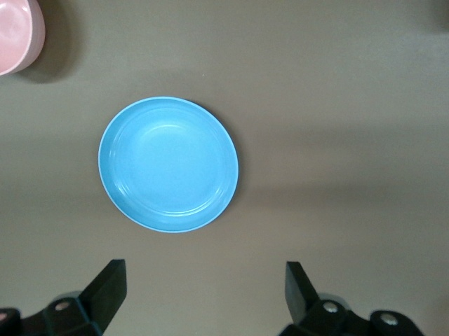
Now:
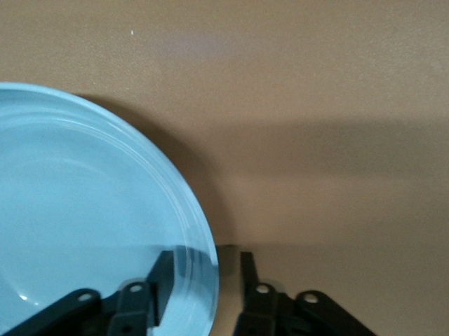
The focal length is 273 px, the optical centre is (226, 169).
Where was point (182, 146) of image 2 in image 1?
[226, 121]
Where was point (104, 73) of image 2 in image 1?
[195, 93]
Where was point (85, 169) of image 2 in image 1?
[187, 131]
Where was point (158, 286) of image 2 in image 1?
on the gripper
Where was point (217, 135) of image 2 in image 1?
[240, 117]
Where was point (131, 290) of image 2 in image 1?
on the gripper
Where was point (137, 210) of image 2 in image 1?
[208, 148]
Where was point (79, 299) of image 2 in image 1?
on the gripper
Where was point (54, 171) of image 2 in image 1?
[174, 133]
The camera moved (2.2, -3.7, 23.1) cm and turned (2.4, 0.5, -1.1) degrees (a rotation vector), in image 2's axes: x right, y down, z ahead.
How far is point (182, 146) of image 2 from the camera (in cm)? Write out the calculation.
In image 1: (226, 121)
Lens distortion: small
Without the rotation = (226, 121) rotated by (-2.4, -0.5, 1.1) degrees = (224, 133)
Disparity in x = 224 - 182 = 42 px
Pixels from centre = 224 - 226 = -2 px
Depth = (focal length · move right - pixels from centre · move ahead) / disparity = (273 · 2.2 - (-2) · 23.1) / 42 = (600.6 - (-46.2)) / 42 = 646.8 / 42 = 15.4 cm
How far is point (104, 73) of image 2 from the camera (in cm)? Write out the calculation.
In image 1: (195, 93)
Lens distortion: small
Without the rotation = (195, 93) rotated by (-2.4, -0.5, 1.1) degrees = (194, 105)
Disparity in x = 194 - 104 = 90 px
Pixels from centre = 194 - 226 = -32 px
Depth = (focal length · move right - pixels from centre · move ahead) / disparity = (273 · 2.2 - (-32) · 23.1) / 90 = (600.6 - (-739.2)) / 90 = 1339.8 / 90 = 14.9 cm
